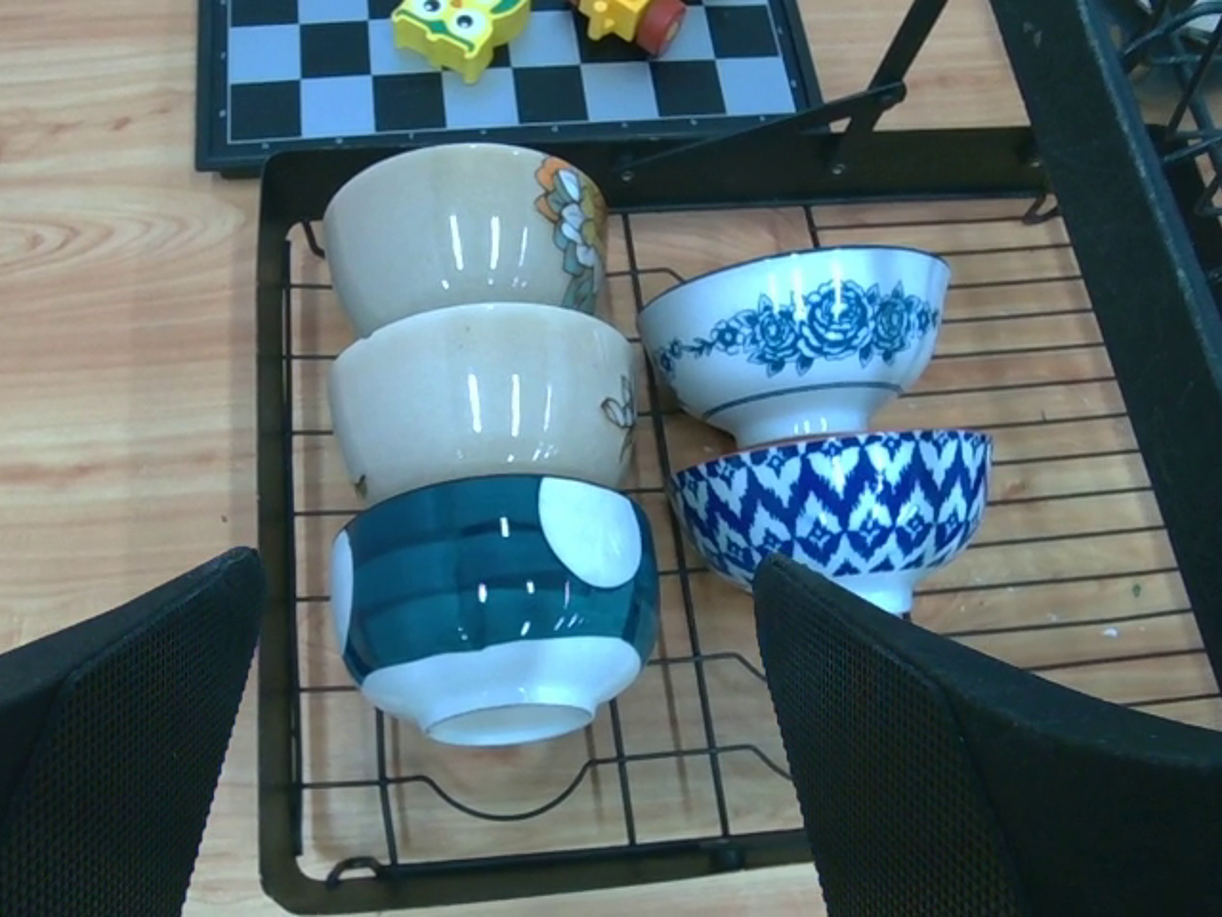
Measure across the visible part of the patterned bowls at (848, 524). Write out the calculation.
True size ≈ 9.8 cm
Edge pixels: (682, 524), (980, 524)
Size in pixels = 980 - 682 = 298 px
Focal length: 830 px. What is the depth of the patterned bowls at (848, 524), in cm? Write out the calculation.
Depth = focal length × true size / size in pixels = 830 × 9.8 / 298 = 27.3 cm
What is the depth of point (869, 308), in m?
0.275
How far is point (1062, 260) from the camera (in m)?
0.416
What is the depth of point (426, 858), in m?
0.324
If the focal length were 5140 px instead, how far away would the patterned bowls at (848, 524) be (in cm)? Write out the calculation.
Depth = focal length × true size / size in pixels = 5140 × 9.8 / 298 = 169.0 cm
